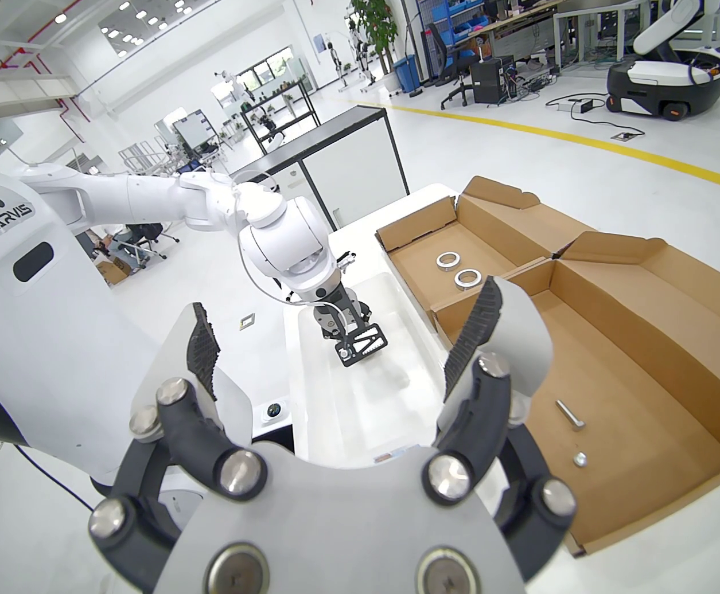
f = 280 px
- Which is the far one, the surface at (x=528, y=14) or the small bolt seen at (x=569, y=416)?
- the surface at (x=528, y=14)
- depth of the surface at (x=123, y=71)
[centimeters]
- 442.7 cm
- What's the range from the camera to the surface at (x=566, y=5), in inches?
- 98.7 in
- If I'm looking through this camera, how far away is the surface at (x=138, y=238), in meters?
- 3.456 m
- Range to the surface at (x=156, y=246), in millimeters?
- 4158 mm
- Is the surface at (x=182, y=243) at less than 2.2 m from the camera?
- no
